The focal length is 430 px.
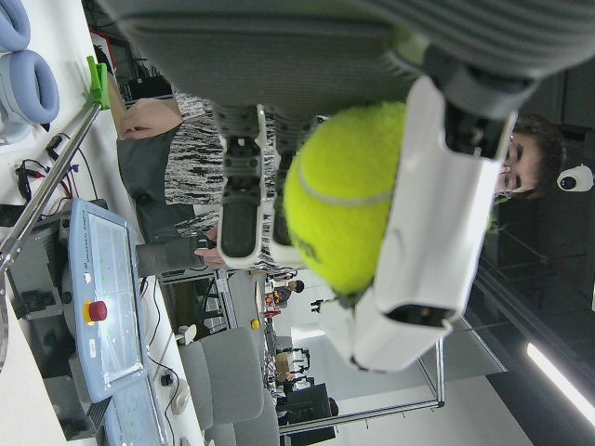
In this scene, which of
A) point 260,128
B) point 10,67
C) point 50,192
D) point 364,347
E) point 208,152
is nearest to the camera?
point 364,347

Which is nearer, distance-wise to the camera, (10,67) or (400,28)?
(400,28)

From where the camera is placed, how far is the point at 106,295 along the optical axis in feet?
2.223

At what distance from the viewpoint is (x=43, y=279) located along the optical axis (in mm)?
597

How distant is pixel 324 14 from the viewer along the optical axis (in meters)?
0.074

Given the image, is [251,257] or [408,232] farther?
[251,257]

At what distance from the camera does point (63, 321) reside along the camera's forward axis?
2.159ft

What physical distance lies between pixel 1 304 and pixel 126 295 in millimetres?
313

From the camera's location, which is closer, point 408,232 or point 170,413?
point 408,232

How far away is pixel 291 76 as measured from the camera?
3.54 inches

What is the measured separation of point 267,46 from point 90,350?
62.6 cm

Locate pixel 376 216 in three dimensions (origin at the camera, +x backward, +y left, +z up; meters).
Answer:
(-0.095, -0.017, 0.001)

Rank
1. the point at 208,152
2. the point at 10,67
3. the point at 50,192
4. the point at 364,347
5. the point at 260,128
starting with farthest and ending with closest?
1. the point at 208,152
2. the point at 50,192
3. the point at 10,67
4. the point at 260,128
5. the point at 364,347

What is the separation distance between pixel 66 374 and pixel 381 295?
25.89 inches

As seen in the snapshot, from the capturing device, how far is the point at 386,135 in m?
0.094

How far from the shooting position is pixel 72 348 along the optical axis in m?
0.645

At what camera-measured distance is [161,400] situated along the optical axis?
43.13 inches

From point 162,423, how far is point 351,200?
1.075 meters

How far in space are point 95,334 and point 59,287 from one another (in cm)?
8.3

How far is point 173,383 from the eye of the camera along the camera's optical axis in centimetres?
119.2

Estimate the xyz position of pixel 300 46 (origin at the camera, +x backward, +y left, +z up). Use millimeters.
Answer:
(-80, 0, 32)

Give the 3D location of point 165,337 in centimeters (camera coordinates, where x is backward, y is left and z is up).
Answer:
(-120.5, 37.3, -32.7)

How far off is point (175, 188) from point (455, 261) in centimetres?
112.6
